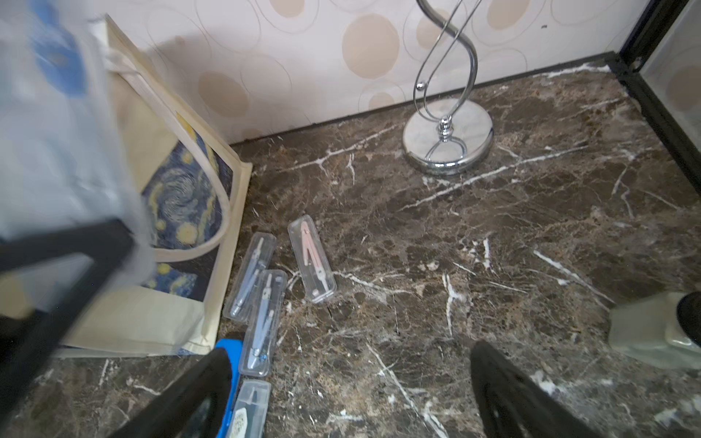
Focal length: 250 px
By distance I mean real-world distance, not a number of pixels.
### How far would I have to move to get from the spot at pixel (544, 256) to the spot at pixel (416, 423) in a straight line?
0.240 m

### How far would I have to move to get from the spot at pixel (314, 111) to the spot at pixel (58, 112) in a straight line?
0.509 m

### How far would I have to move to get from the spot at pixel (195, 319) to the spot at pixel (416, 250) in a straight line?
0.335 m

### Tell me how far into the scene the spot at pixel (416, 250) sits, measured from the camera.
0.356 m

